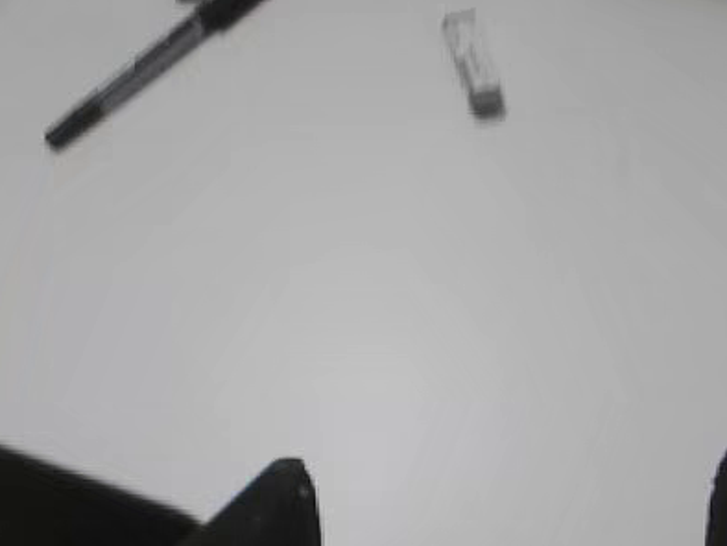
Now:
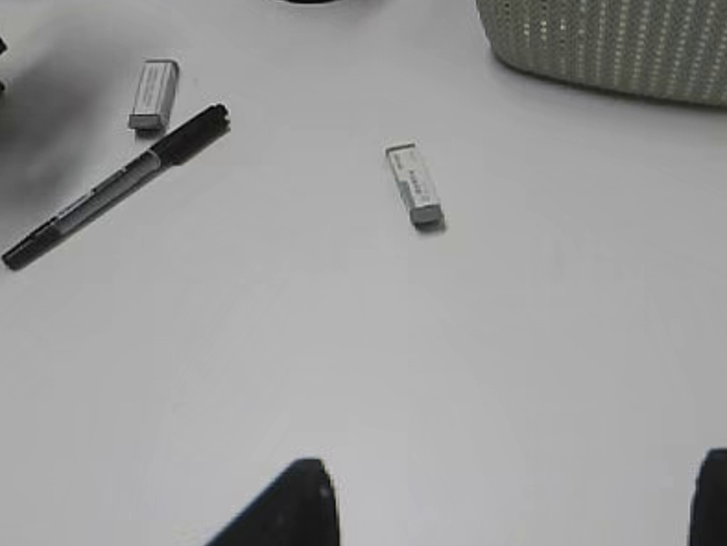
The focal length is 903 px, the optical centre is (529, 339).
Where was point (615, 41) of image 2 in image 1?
out of view
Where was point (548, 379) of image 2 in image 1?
[614, 282]
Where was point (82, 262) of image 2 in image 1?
[126, 141]
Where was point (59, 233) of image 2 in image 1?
[101, 111]
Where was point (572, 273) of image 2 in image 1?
[643, 166]
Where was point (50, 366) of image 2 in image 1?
[99, 252]
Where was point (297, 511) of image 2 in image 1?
on the gripper
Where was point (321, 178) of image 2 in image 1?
[374, 50]
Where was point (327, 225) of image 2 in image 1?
[381, 105]
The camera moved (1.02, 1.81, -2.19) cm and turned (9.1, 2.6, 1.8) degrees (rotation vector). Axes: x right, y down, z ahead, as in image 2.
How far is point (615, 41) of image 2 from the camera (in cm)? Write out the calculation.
In image 1: out of view, so can't triangulate
Depth by eye ≈ 49.0 cm
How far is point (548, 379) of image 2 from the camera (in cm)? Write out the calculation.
In image 1: (614, 282)
Lens distortion: small
Without the rotation = (614, 282) rotated by (-9.1, -2.6, -1.8) degrees = (573, 424)
Parallax in y = 424 - 379 = 45 px
Pixels from centre = 424 - 339 = 85 px
Depth = (focal length * move down - pixels from centre * move ahead) / parallax = (903 * 1.81 - 85 * (-2.19)) / 45 = (1634.43 - (-186.15)) / 45 = 1820.58 / 45 = 40.5 cm
